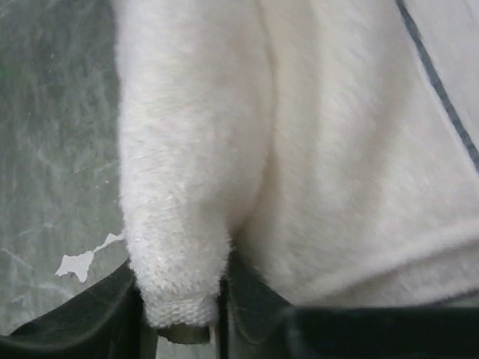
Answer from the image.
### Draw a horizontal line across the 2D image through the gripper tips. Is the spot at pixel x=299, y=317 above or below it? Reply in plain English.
The spot at pixel x=299, y=317 appears below the gripper tips in the 2D image.

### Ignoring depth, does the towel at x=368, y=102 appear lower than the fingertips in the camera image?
No.

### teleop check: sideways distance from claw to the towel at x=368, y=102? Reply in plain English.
Close to 4.9 centimetres right.

